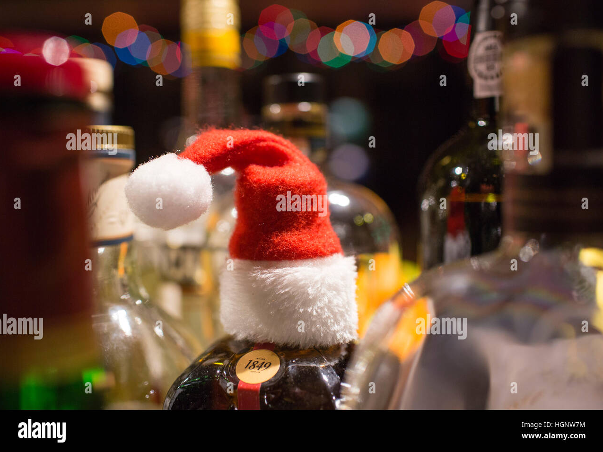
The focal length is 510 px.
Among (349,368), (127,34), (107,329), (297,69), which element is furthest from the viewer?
(297,69)

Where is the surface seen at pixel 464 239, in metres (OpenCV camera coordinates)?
(0.15, 0.01, 0.47)

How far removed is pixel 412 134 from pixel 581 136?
3.54 feet

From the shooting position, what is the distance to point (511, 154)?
0.29 metres

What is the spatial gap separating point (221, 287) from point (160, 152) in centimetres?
11

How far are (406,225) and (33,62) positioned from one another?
3.59 ft

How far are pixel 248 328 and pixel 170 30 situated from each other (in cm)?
101

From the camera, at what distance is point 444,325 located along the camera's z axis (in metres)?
0.31

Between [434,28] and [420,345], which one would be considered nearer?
[420,345]

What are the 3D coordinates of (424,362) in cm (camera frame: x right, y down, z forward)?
(7, 8, 31)

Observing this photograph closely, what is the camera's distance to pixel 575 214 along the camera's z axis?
0.27 metres

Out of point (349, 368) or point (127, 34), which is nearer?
point (349, 368)

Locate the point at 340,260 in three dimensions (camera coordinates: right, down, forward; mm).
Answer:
(28, 24, 355)

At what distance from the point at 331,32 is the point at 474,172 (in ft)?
2.70

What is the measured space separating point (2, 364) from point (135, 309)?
182mm

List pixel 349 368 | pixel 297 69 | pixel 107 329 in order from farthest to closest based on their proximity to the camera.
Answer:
pixel 297 69
pixel 107 329
pixel 349 368

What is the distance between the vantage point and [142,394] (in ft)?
1.31

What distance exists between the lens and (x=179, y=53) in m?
1.22

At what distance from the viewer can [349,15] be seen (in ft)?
3.57

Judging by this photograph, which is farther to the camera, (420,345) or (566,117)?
(420,345)

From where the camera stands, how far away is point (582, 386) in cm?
29

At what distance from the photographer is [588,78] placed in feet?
0.83

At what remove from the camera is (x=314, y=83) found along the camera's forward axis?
0.54 m
